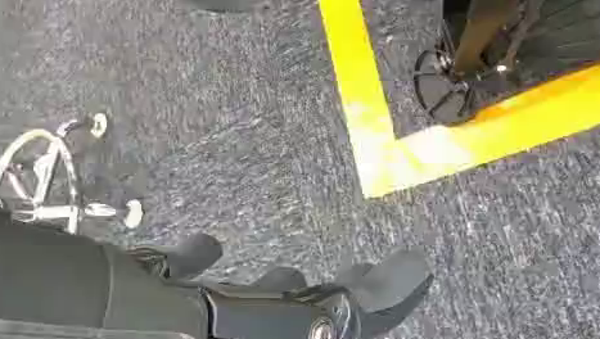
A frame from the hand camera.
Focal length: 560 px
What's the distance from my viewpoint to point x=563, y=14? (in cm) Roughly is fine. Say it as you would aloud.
Fifty-six centimetres
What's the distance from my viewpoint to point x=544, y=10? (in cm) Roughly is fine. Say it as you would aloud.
Fifty-seven centimetres
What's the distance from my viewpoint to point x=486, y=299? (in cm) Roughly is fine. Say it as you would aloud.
Fifty-nine centimetres
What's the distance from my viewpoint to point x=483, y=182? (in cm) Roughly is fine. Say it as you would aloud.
Sixty-one centimetres
